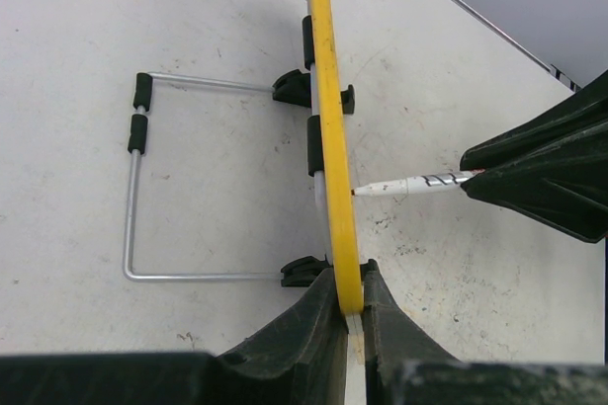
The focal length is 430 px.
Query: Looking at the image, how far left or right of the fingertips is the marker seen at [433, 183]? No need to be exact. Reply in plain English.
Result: Relative to the jaws, the side-to-side position of the marker seen at [433, 183] is 0.04 m to the right.
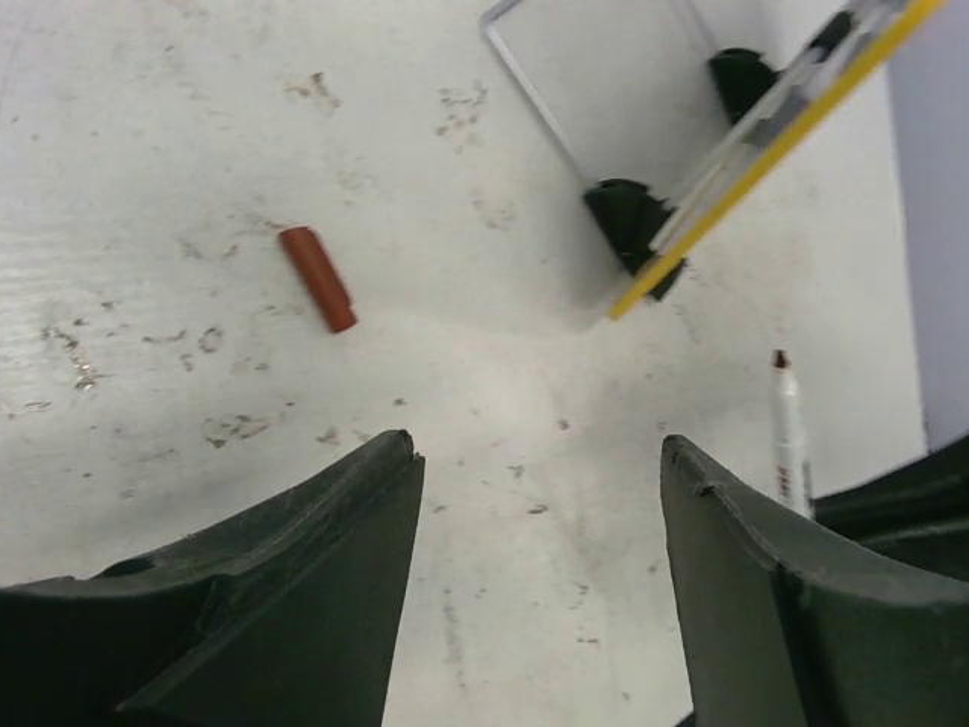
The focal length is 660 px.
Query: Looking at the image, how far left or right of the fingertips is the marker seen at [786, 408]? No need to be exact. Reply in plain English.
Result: Relative to the jaws, the side-to-side position of the marker seen at [786, 408] is 0.07 m to the right.
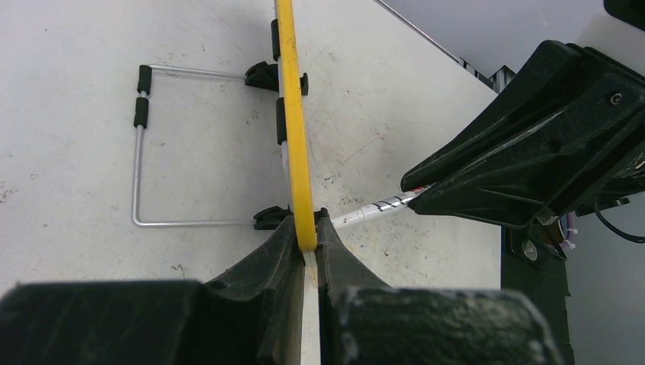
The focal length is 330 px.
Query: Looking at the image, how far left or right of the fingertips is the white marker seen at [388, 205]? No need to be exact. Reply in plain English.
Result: Relative to the jaws, the side-to-side position of the white marker seen at [388, 205] is 0.05 m to the right.
